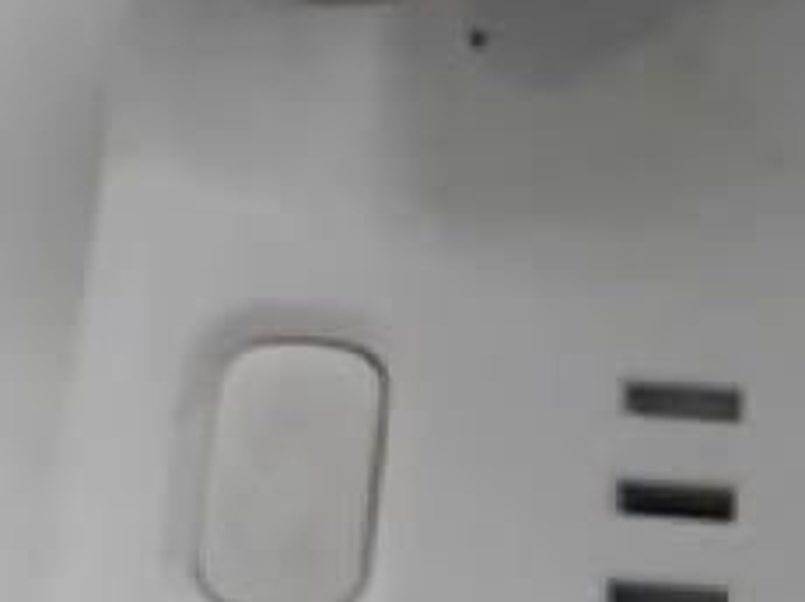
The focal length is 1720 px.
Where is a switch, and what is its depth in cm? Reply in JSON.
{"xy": [295, 463], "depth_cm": 10.9}
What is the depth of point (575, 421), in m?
0.108
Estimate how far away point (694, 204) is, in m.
0.110
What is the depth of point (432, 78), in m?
0.115
